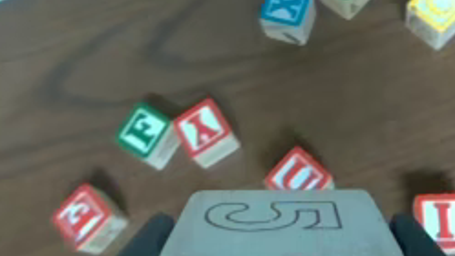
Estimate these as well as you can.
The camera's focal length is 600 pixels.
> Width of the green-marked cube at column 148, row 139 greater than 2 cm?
yes
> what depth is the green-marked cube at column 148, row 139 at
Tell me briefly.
Depth: 38.8 cm.
